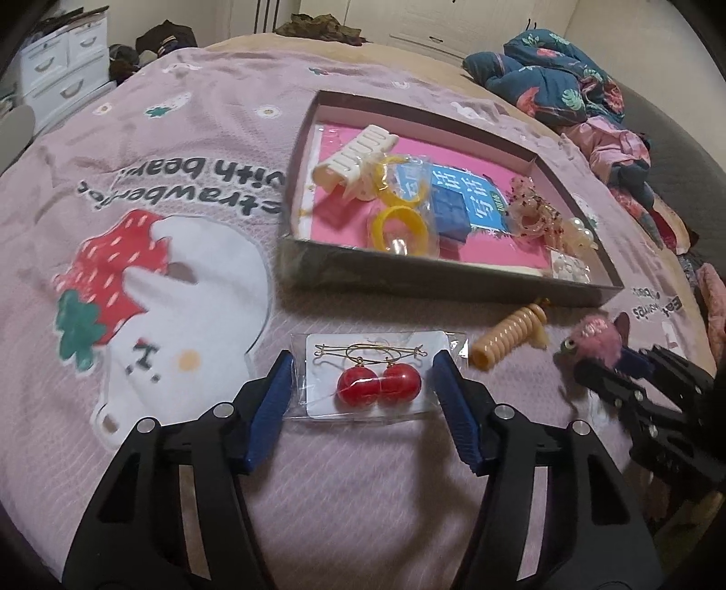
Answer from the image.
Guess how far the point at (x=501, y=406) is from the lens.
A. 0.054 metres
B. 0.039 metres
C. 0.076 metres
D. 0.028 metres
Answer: C
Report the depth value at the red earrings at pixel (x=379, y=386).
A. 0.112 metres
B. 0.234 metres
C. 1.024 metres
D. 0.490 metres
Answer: A
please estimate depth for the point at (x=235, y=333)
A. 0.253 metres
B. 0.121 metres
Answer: B
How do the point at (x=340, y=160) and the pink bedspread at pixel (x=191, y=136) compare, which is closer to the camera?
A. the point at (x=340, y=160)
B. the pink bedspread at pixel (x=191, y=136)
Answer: A
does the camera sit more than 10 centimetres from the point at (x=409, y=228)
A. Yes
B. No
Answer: A
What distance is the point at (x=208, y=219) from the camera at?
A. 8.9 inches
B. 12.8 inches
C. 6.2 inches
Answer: C
